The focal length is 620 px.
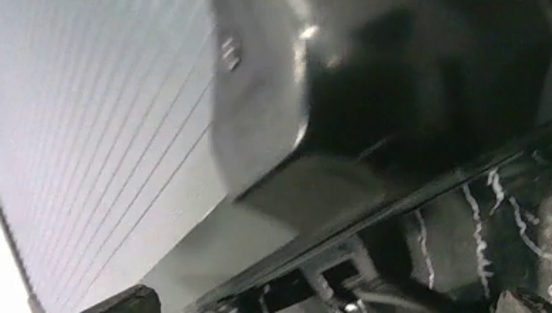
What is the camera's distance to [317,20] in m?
0.086

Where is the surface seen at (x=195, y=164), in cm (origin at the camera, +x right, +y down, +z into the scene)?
(-1.6, 0.2, 12.8)

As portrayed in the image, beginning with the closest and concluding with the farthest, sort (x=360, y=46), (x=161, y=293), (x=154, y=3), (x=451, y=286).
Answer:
1. (x=360, y=46)
2. (x=154, y=3)
3. (x=161, y=293)
4. (x=451, y=286)

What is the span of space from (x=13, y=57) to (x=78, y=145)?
5.9cm

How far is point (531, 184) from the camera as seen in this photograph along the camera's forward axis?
17.3 cm

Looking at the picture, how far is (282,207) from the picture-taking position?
0.112 m

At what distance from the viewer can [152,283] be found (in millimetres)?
181

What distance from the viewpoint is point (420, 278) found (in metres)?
0.224

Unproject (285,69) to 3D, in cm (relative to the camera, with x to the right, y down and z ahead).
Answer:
(0.2, -1.2, 9.2)

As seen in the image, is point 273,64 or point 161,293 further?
point 161,293

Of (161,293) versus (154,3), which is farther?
(161,293)

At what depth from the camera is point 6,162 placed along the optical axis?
0.302m

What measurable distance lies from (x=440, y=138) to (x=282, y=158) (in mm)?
25

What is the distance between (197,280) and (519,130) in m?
0.097

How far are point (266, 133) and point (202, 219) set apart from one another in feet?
0.132

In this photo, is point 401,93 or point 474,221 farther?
point 474,221

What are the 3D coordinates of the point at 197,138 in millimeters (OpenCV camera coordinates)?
(-15, -3, 124)

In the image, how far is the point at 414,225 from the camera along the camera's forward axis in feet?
0.724

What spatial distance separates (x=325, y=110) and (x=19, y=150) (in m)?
0.216

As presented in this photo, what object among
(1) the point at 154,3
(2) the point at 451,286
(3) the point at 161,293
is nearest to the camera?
(1) the point at 154,3

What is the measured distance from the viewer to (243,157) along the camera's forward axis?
109 mm

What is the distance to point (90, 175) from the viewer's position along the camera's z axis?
19.5cm

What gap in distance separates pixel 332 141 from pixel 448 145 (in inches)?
0.75
